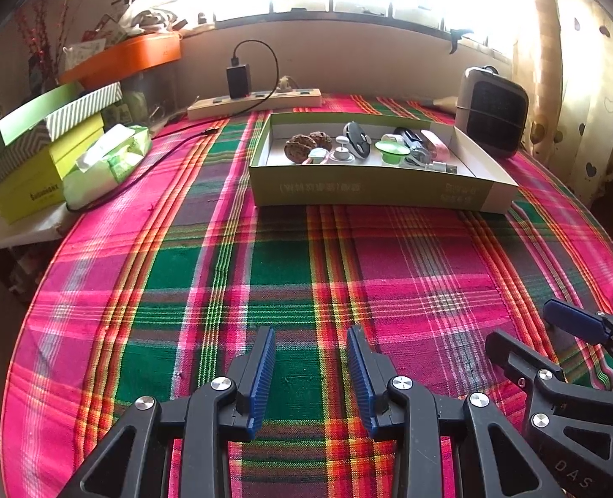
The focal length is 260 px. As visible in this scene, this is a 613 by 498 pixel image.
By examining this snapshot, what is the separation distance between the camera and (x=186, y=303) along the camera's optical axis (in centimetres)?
14.0

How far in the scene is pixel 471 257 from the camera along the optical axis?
0.162m

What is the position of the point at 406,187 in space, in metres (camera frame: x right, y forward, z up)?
(0.074, 0.182, 0.047)

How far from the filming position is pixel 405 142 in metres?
0.256

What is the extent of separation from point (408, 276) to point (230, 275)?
4.29 inches

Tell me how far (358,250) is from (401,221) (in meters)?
0.049

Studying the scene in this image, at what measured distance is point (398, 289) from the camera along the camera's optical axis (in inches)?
5.71

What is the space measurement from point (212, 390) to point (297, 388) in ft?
0.159

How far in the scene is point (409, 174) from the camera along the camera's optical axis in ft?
0.576

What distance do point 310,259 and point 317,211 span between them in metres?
0.048

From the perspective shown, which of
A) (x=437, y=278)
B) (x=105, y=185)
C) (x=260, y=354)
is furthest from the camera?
(x=105, y=185)

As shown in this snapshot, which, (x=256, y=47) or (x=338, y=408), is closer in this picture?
(x=338, y=408)

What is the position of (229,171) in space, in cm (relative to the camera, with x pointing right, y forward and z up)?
(-7.8, 24.9, 8.0)

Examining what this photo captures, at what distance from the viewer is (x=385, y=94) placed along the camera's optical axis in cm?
53.2

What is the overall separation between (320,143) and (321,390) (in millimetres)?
219

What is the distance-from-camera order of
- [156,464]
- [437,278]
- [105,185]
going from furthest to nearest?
[105,185], [437,278], [156,464]

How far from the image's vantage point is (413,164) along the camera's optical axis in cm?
24.3

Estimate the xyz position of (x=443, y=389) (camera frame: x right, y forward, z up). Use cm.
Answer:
(6.7, 10.1, -6.7)

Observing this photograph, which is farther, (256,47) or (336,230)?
(256,47)

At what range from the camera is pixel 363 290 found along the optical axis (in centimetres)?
14.4

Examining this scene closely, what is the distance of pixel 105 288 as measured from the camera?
0.483 ft

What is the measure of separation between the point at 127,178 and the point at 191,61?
42.0 cm

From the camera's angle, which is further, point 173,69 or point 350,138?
point 173,69
